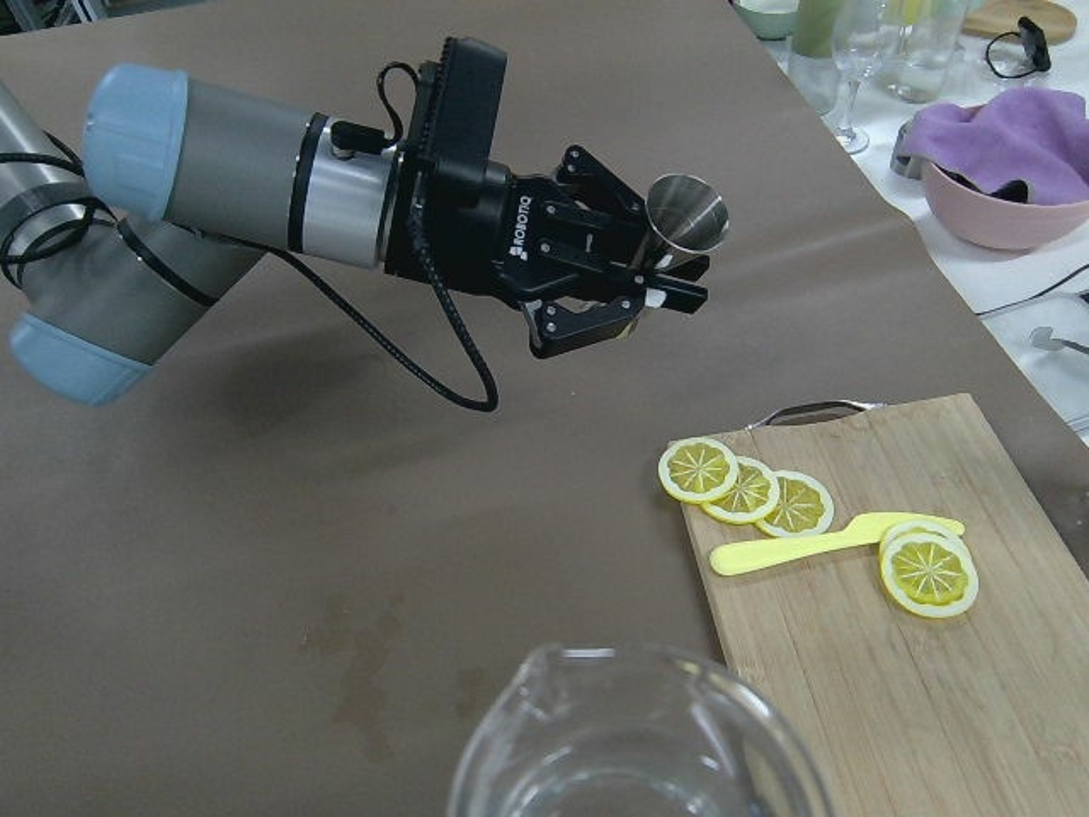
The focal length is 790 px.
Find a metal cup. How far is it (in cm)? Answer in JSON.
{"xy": [686, 211], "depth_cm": 43.2}
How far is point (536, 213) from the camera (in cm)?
43.3
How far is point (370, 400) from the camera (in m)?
0.680
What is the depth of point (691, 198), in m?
0.430
